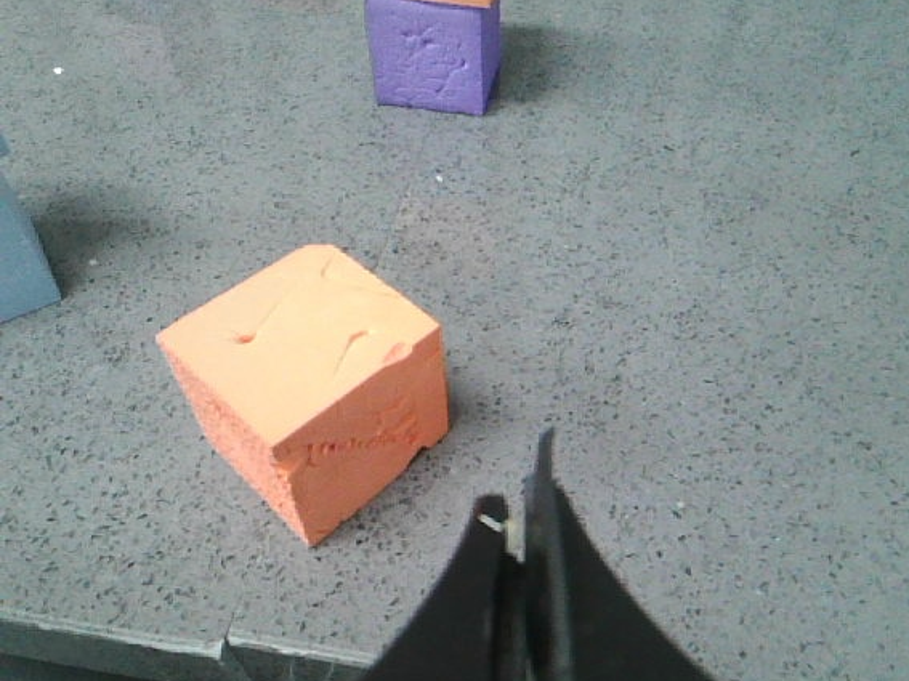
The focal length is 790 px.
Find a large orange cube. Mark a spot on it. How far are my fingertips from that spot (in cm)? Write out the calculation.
Where the fingertips would meet: at (528, 553), depth ≈ 11.7 cm
Large orange cube: at (308, 370), depth ≈ 23.1 cm
Ahead = object depth − fingertip depth = 23.1 − 11.7 = 11.4 cm
Right of the fingertips ≈ -6.1 cm
Down from the fingertips ≈ -2.2 cm
Total distance = √(ahead² + right² + down²) = √(11.4² + (-6.1)² + (-2.2)²) = 13.1 cm
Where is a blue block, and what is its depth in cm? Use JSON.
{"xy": [26, 279], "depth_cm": 31.7}
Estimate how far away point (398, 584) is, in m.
0.25
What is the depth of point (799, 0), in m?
0.52
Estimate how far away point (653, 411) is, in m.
0.30
